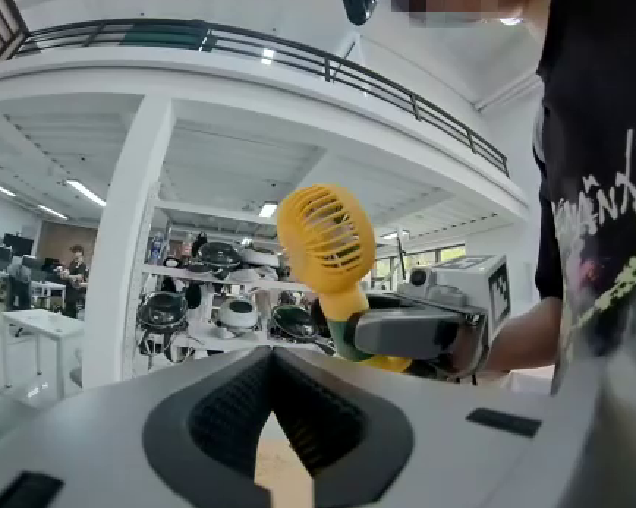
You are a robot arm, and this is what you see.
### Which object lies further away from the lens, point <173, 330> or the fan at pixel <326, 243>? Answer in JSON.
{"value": "point <173, 330>"}

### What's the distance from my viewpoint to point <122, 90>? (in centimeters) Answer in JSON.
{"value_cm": 95.0}

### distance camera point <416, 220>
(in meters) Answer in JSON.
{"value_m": 4.496}

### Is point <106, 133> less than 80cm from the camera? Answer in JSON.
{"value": false}

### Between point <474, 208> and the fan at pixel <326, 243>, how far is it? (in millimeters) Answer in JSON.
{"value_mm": 4751}

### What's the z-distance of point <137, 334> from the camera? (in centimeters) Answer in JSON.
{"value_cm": 100.3}

